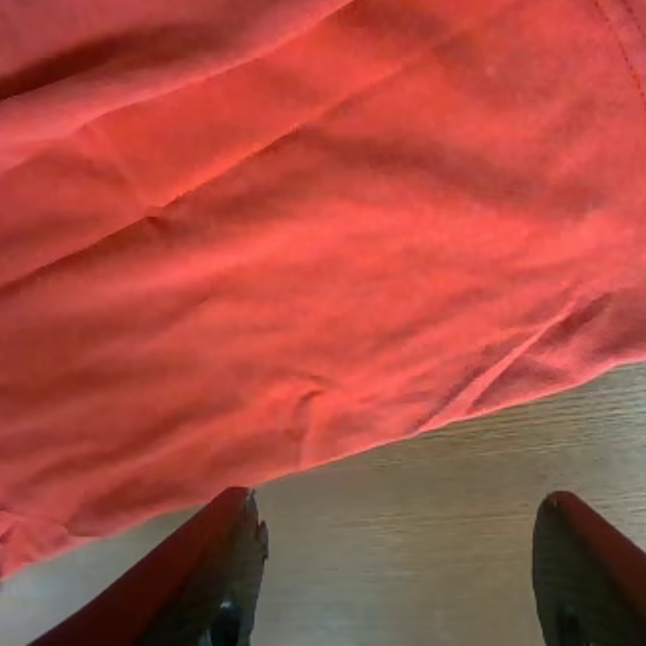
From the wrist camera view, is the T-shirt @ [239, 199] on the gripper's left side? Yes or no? yes
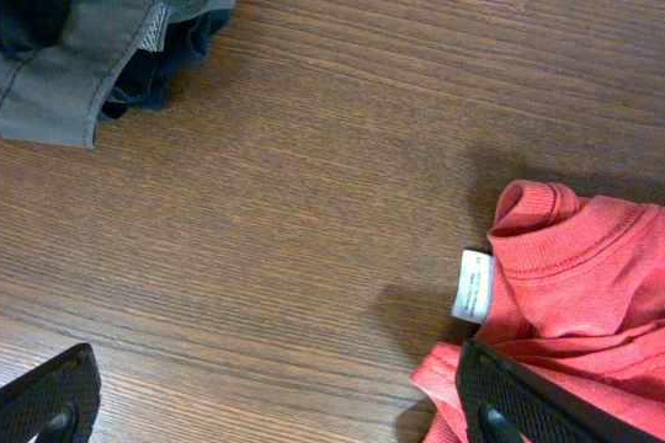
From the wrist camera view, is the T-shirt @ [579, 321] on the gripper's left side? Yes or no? no
